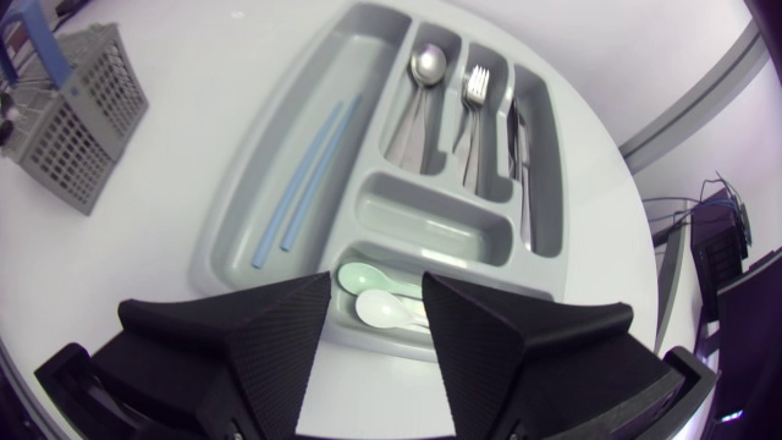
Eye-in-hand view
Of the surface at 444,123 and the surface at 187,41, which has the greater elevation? The surface at 444,123
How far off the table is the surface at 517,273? 4.1 cm
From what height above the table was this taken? 21.0 cm
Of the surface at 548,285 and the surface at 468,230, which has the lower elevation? The surface at 468,230
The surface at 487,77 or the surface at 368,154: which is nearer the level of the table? The surface at 487,77
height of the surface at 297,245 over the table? 0.0 cm
